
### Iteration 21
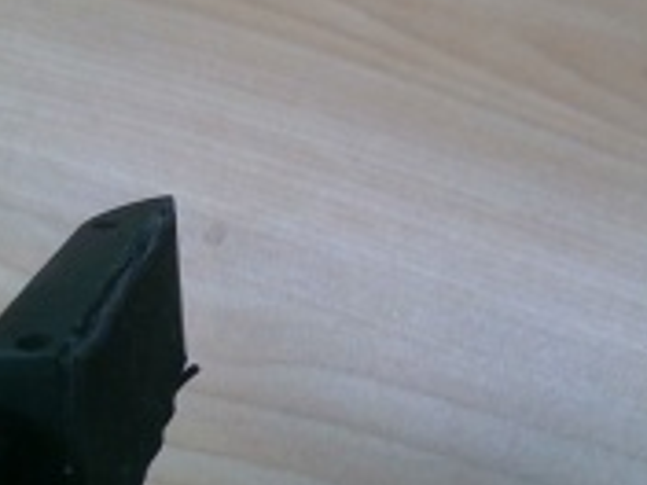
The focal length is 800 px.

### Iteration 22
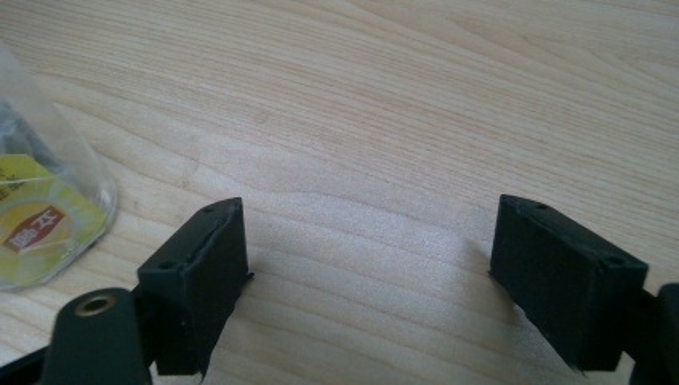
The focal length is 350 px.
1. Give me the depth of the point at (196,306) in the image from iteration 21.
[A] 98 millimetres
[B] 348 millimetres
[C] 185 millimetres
C
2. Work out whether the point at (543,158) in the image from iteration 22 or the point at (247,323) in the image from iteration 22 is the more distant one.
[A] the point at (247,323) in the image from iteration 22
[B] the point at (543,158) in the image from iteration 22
B
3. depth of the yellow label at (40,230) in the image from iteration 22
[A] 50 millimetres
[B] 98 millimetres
B
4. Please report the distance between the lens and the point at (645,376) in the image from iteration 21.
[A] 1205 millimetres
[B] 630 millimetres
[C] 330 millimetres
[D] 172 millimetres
D
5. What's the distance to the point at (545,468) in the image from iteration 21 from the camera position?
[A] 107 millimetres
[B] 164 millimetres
B
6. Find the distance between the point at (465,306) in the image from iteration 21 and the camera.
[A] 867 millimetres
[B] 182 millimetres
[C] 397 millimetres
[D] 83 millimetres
B
